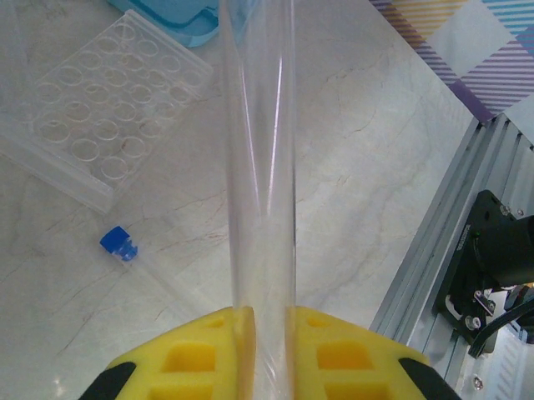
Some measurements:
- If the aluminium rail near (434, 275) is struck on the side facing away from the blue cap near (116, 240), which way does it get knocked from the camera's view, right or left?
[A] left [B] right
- [A]
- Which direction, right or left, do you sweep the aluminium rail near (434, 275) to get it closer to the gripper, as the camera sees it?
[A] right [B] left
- [B]
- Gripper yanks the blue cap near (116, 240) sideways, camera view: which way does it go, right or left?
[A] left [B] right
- [B]
